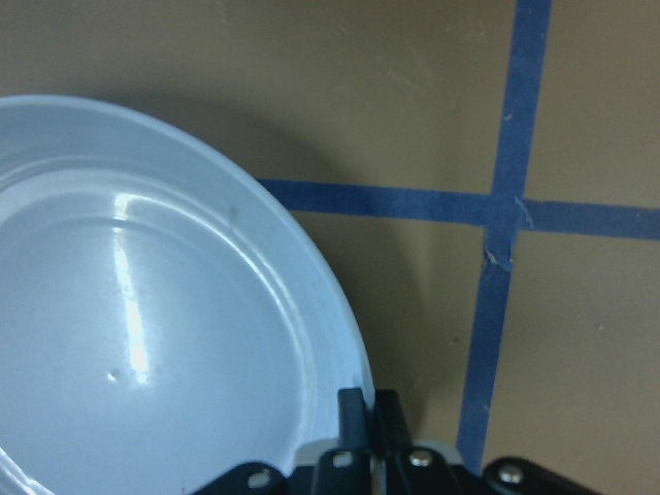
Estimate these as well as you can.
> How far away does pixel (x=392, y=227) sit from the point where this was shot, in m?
about 0.158 meters
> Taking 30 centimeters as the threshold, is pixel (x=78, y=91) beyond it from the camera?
no
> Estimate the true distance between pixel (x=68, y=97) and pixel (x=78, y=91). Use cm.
about 0.4 centimeters
